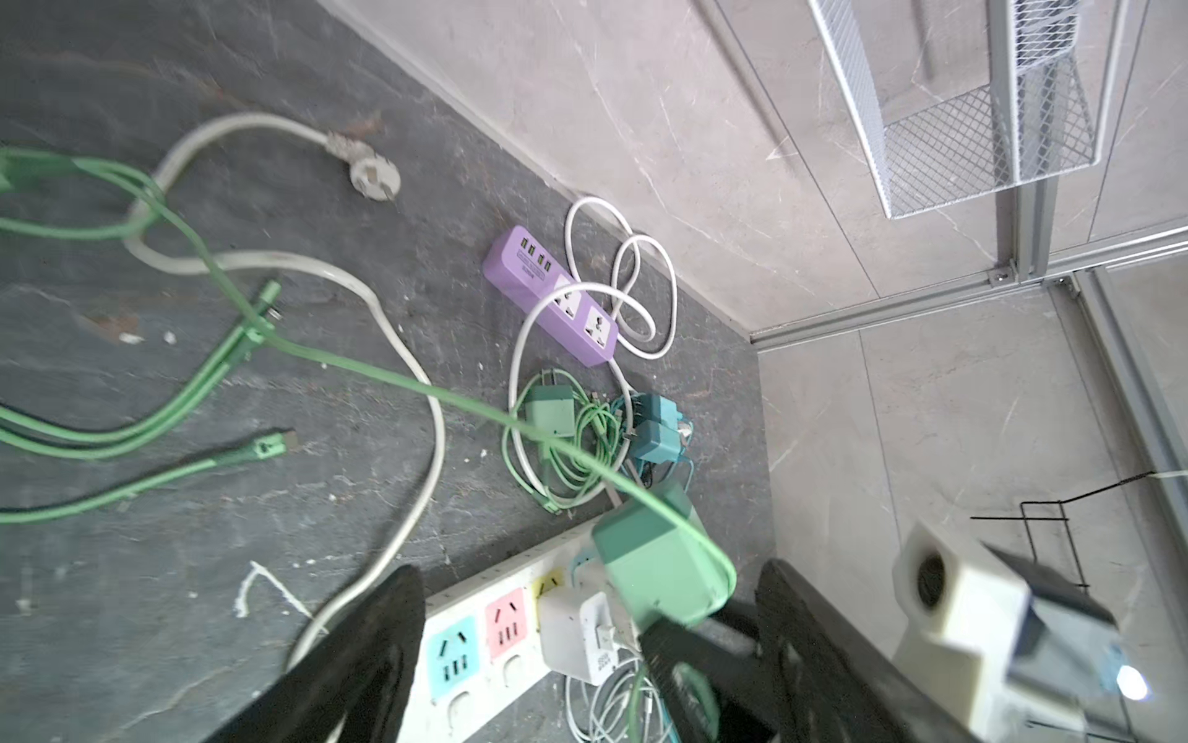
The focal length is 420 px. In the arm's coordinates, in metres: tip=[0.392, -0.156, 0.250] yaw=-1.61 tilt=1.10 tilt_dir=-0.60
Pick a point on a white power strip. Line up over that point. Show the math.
White power strip: at (480, 661)
Spot straight below the gripper: (298, 560)
Error right in the image ≈ 0.113 m
Error up in the image ≈ -0.062 m
Image right, in the arm's axes = (cos(yaw), sin(yaw)) = (cos(-1.61), sin(-1.61)) = (-0.039, -0.999)
Image up, in the arm's axes = (-sin(yaw), cos(yaw)) = (0.999, -0.039)
Move = error right × image right + error up × image up = 0.113 × (-0.039, -0.999) + (-0.062) × (0.999, -0.039) = (-0.066, -0.110) m
Target = tip + move = (0.392, -0.156) + (-0.066, -0.110) = (0.326, -0.266) m
Length of the move = √((-0.066)² + (-0.110)²) = 0.128 m
Lined up already (within 0.02 m)? 0.128 ≥ 0.02, so no
